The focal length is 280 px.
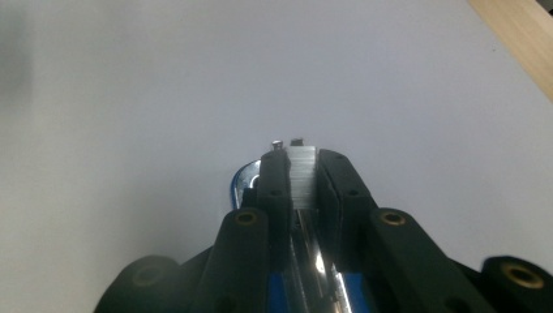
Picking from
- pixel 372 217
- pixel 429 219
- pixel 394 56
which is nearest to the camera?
pixel 372 217

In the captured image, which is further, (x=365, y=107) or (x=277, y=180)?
(x=365, y=107)

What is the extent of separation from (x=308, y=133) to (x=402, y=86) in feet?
0.254

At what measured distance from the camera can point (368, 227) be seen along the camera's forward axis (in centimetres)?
6.7

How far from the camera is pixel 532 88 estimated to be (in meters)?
0.197

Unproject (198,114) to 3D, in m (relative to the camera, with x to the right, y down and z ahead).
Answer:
(-0.048, -0.026, 0.177)

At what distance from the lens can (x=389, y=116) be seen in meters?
0.182

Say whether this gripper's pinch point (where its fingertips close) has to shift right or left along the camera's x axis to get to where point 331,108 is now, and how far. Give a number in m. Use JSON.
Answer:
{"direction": "right", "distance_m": 0.027}

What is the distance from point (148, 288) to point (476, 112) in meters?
0.212

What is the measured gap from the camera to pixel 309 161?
9.6 centimetres

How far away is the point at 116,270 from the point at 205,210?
5.0 centimetres

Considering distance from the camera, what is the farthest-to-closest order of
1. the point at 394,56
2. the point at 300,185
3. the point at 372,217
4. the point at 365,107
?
the point at 394,56
the point at 365,107
the point at 300,185
the point at 372,217

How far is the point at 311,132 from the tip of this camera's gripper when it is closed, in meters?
0.067

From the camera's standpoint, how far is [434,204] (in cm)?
15.7

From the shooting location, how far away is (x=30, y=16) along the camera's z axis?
0.209 meters

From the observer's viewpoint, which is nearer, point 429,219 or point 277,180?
point 277,180

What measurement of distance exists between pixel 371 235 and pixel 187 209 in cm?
11.1

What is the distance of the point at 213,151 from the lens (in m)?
0.166

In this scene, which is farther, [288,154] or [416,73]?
[416,73]

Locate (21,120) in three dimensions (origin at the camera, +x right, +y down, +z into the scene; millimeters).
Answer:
(-154, -21, 171)

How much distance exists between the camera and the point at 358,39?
212 millimetres

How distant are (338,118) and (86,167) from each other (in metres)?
0.151

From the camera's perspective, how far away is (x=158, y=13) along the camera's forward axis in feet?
0.708

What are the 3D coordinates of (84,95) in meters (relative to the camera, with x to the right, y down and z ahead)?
(-0.123, -0.039, 0.180)

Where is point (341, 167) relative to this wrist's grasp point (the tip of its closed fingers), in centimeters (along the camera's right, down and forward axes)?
(1.1, -0.3, -2.4)

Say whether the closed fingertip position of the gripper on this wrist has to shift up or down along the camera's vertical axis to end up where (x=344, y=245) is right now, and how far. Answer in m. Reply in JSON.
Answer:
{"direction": "down", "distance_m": 0.017}

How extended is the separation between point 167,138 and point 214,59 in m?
0.068
